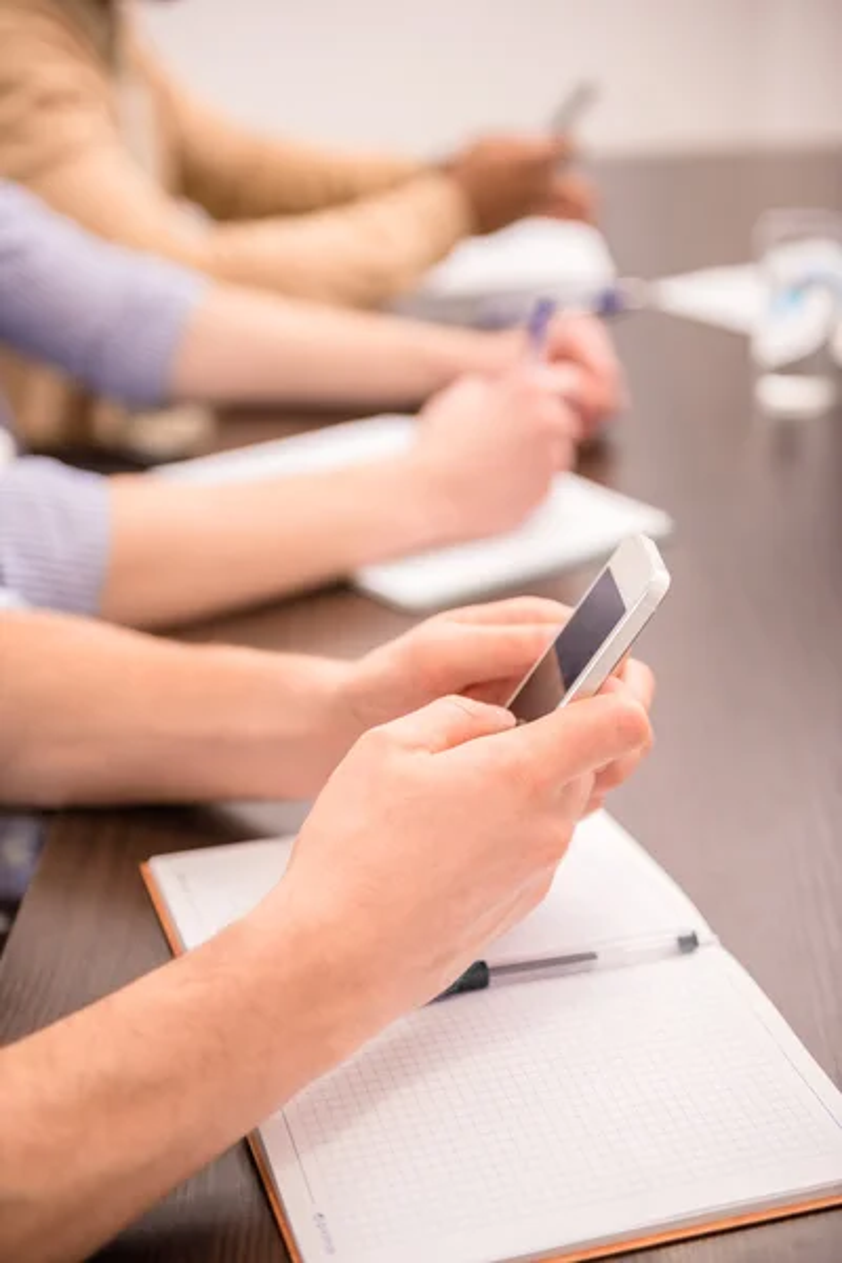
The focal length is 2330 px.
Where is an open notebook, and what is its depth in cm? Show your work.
Location: (464, 565)
Endpoints: (165, 468), (662, 535)
Size in the image = √((662 − 165)² + (535 − 468)²) = 501 px
Real size ≈ 24.8 cm
Depth = focal length × real size ÷ size in the image = 2330 × 24.8 ÷ 501 = 115.3 cm
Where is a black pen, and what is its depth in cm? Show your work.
Location: (571, 963)
Endpoints: (436, 996), (697, 941)
Size in the image = √((697 − 436)² + (996 − 941)²) = 267 px
Real size ≈ 9.2 cm
Depth = focal length × real size ÷ size in the image = 2330 × 9.2 ÷ 267 = 80.3 cm
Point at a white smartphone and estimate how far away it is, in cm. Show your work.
Location: (596, 632)
Endpoints: (525, 723), (657, 550)
Size in the image = √((657 − 525)² + (723 − 550)²) = 218 px
Real size ≈ 7.2 cm
Depth = focal length × real size ÷ size in the image = 2330 × 7.2 ÷ 218 = 77.0 cm
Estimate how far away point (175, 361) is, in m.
1.404
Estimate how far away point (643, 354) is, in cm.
151.1
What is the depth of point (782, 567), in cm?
112.1
